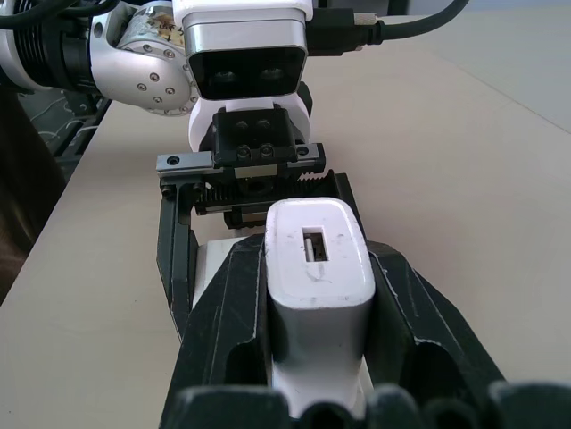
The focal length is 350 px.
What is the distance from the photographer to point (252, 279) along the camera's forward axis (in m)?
0.071

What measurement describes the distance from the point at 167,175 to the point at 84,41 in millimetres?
132

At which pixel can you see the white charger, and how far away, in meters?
[319,290], 0.070 meters

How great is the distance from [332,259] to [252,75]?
0.085m

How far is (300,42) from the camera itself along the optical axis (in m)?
0.116

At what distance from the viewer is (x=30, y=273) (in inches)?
7.98

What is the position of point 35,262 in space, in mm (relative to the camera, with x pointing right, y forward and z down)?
(-147, 209, 30)

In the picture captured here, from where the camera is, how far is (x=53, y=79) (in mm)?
230

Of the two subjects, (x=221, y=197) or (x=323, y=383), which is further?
(x=221, y=197)

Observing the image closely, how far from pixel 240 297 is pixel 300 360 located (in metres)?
0.023

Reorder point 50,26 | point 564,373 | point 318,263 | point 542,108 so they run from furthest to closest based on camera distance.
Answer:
point 542,108
point 50,26
point 564,373
point 318,263

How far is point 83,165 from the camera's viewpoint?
29.2 cm

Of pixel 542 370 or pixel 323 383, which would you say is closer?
pixel 323 383

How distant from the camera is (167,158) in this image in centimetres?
15.4

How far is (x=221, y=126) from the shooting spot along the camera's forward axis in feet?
0.517

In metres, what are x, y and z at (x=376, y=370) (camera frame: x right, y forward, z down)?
(0.019, 0.071, 0.032)

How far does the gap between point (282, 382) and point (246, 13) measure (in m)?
0.107

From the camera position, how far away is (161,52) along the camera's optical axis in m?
0.214
